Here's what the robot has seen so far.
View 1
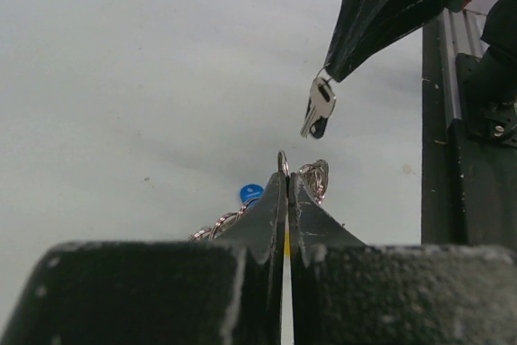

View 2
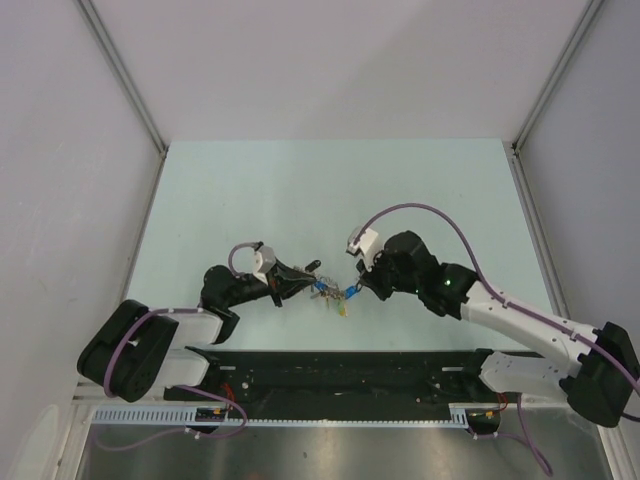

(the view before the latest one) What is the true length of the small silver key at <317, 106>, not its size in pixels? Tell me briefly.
That's around 0.042 m.
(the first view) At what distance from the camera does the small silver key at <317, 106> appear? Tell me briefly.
It's roughly 0.235 m from the lens.
